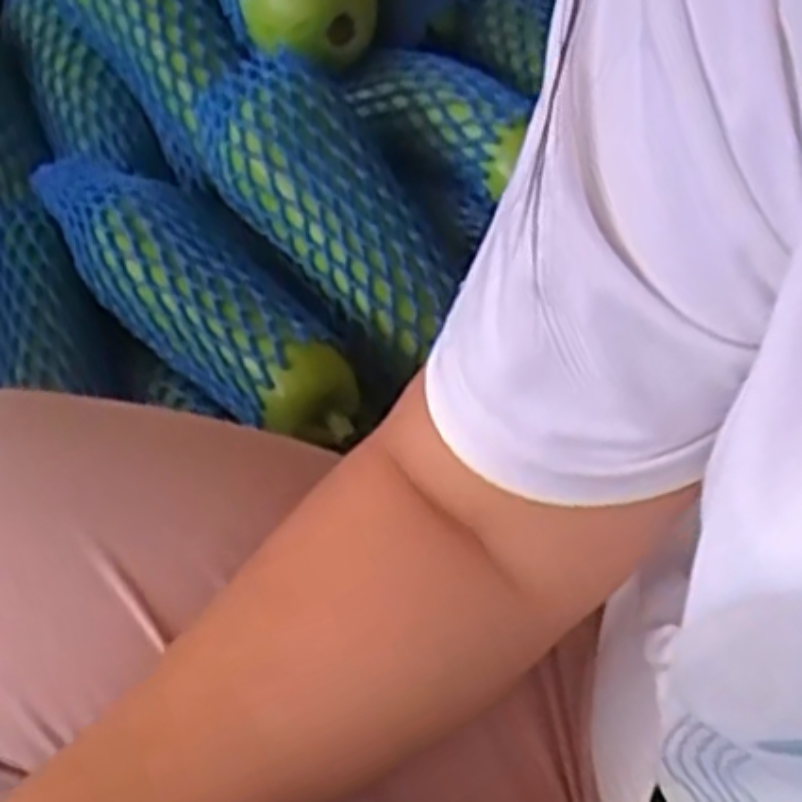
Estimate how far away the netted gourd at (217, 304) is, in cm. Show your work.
Edges: (58, 161), (343, 444)
Physical size ≈ 22.9 cm
Size in pixels = √((343 - 58)² + (444 - 161)²) = 402 px
Focal length ≈ 1110 px
Distance = focal length × physical size / size in pixels = 1110 × 22.9 / 402 = 63.2 cm
